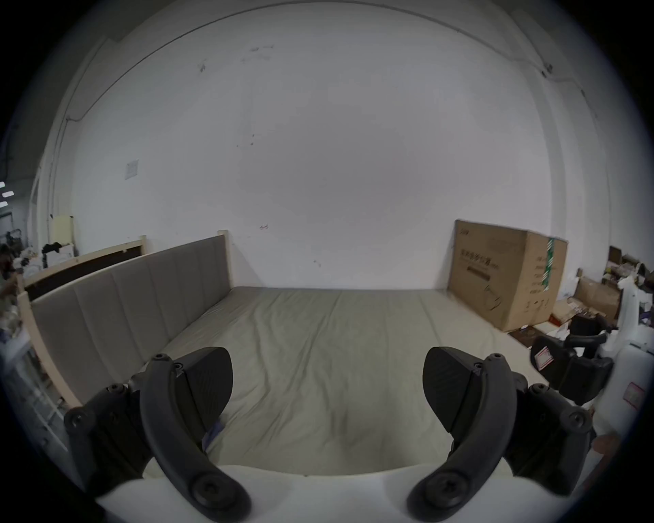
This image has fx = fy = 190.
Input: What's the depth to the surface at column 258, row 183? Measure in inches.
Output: 42.5 inches
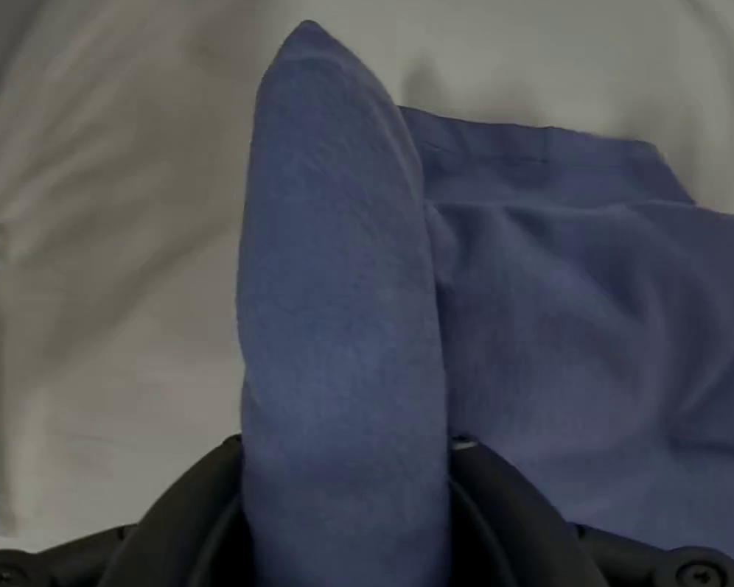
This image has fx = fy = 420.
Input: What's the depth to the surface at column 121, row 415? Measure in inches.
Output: 6.2 inches
